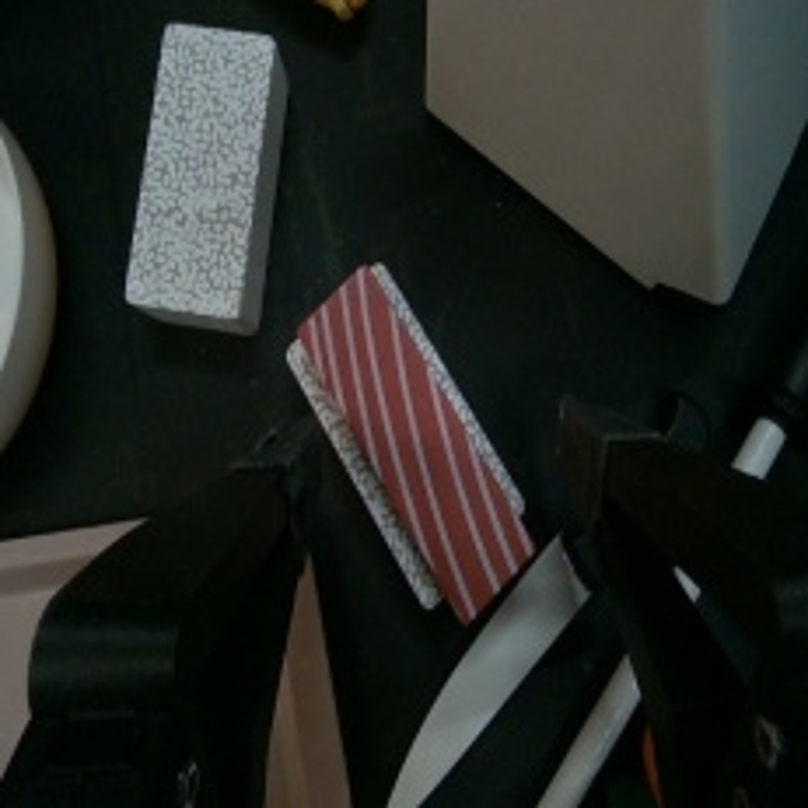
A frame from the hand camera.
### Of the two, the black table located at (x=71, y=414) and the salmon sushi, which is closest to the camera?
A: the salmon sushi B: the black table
A

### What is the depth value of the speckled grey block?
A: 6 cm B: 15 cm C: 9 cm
B

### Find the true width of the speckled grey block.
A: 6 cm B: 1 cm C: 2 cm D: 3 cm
D

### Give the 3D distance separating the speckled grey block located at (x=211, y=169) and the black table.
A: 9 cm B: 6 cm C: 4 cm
B

